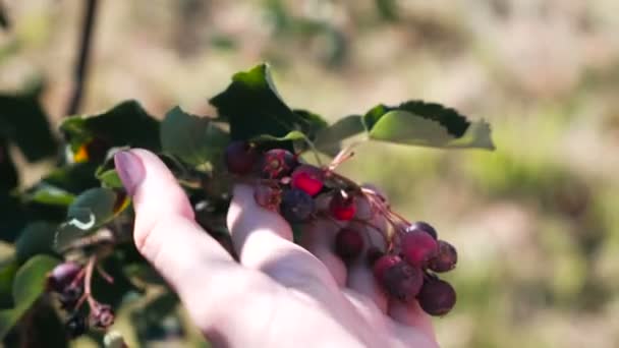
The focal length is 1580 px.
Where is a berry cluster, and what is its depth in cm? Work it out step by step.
Pixel: (341, 207)
Opposite edges: (231, 143), (455, 294)
Size in the image = sqrt((455 - 231)^2 + (294 - 143)^2) = 270 px
True size ≈ 7.5 cm
Distance = focal length * true size / size in the image = 1580 * 7.5 / 270 = 43.9 cm
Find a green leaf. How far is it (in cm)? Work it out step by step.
Pixel: (426, 126)
Opposite edges: (363, 118), (489, 134)
Size in the image = sqrt((489 - 363)^2 + (134 - 118)^2) = 127 px
True size ≈ 3.5 cm
Distance = focal length * true size / size in the image = 1580 * 3.5 / 127 = 43.5 cm
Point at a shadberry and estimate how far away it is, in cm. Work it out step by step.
Pixel: (437, 296)
Opposite edges: (426, 278), (447, 312)
Size in the image = sqrt((447 - 426)^2 + (312 - 278)^2) = 40 px
True size ≈ 1.1 cm
Distance = focal length * true size / size in the image = 1580 * 1.1 / 40 = 43.5 cm
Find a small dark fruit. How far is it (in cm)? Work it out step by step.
Pixel: (402, 281)
Opposite edges: (384, 273), (420, 288)
Size in the image = sqrt((420 - 384)^2 + (288 - 273)^2) = 39 px
True size ≈ 1.1 cm
Distance = focal length * true size / size in the image = 1580 * 1.1 / 39 = 44.6 cm
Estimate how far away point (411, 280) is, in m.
0.436
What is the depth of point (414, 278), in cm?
43.6
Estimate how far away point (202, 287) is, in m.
0.405
